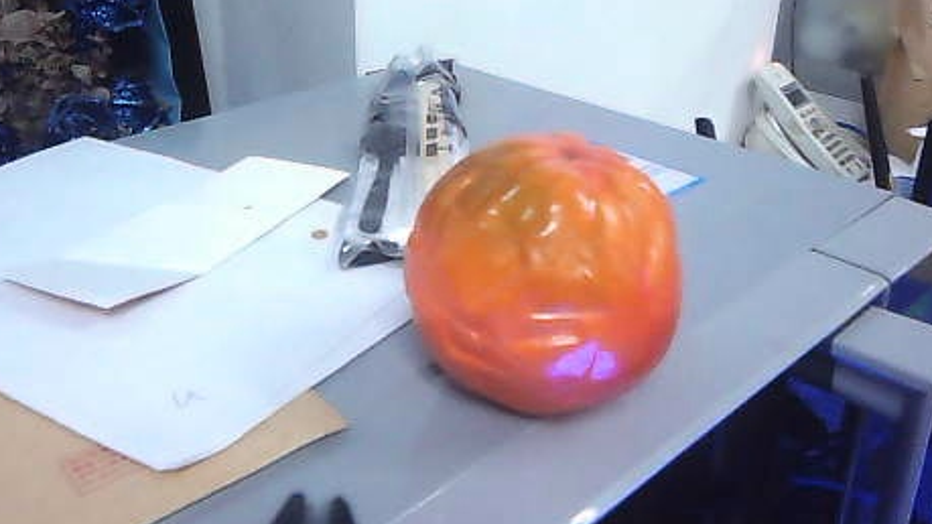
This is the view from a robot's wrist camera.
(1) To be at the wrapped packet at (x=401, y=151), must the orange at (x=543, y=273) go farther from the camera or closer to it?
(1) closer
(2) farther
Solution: 2
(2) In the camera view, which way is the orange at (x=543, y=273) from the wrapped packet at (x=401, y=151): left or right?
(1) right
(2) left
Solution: 1
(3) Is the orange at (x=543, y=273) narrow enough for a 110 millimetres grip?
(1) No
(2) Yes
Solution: 2
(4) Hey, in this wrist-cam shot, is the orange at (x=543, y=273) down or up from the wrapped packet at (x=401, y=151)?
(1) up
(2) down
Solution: 2
